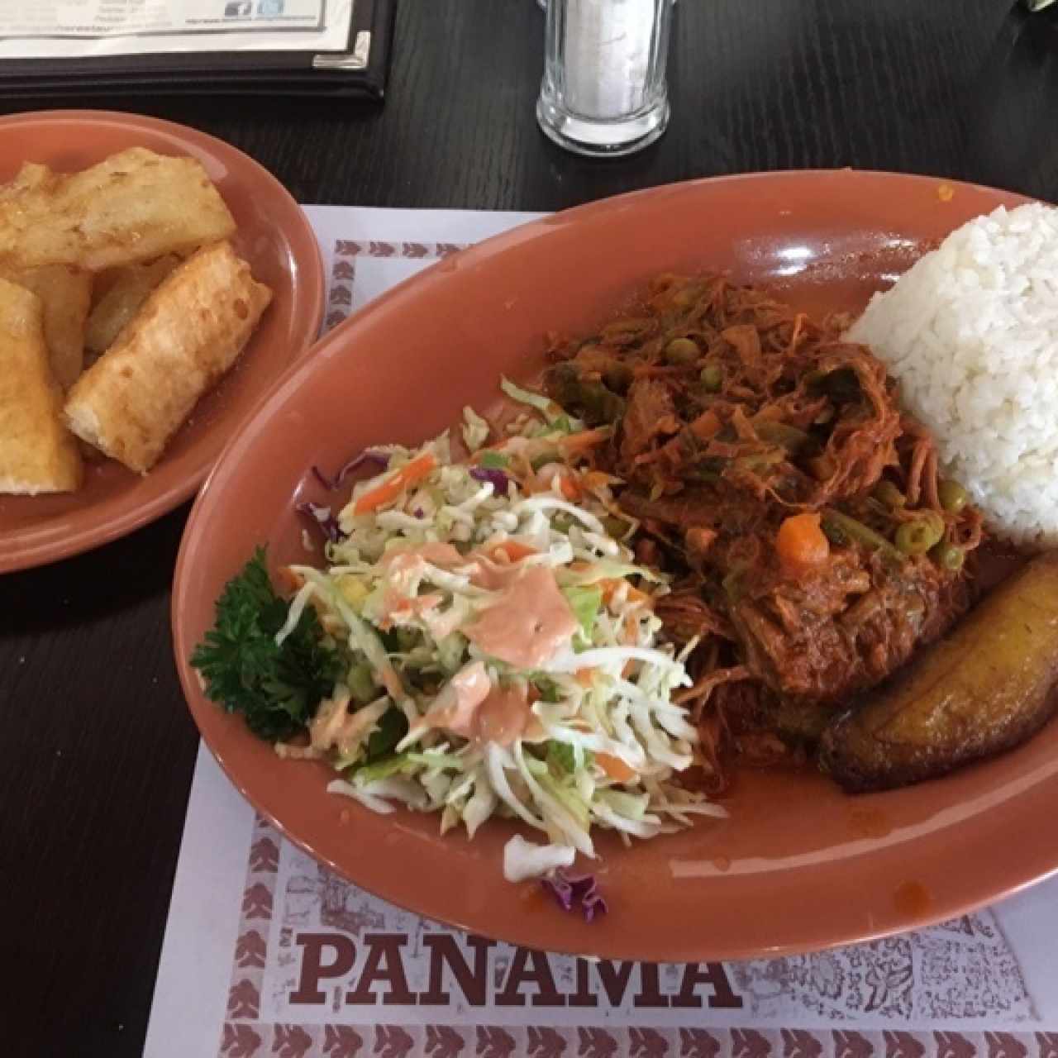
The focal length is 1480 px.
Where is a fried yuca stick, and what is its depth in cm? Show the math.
Location: (169, 357)
Endpoints: (97, 445), (245, 261)
Span in the image = √((245 - 97)² + (445 - 261)²) = 236 px
Actual span ≈ 7.4 cm
Distance from the camera = focal length × actual span / span in the image = 1480 × 7.4 / 236 = 46.4 cm
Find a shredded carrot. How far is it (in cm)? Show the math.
Location: (395, 484)
Endpoints: (354, 513), (434, 458)
Span in the image = √((434 - 354)² + (513 - 458)²) = 97 px
Actual span ≈ 2.9 cm
Distance from the camera = focal length × actual span / span in the image = 1480 × 2.9 / 97 = 44.2 cm
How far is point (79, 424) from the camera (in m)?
0.447
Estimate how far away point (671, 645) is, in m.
0.423
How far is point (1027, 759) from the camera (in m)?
0.384
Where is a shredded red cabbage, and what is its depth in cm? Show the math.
Location: (351, 468)
Endpoints: (317, 480), (388, 453)
Span in the image = √((388 - 317)² + (480 - 453)²) = 76 px
Actual span ≈ 2.3 cm
Distance from the camera = focal length × actual span / span in the image = 1480 × 2.3 / 76 = 44.8 cm
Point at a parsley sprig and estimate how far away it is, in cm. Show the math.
Location: (259, 657)
Endpoints: (234, 577), (293, 733)
Span in the image = √((293 - 234)² + (733 - 577)²) = 167 px
Actual span ≈ 4.4 cm
Distance from the camera = focal length × actual span / span in the image = 1480 × 4.4 / 167 = 39.0 cm
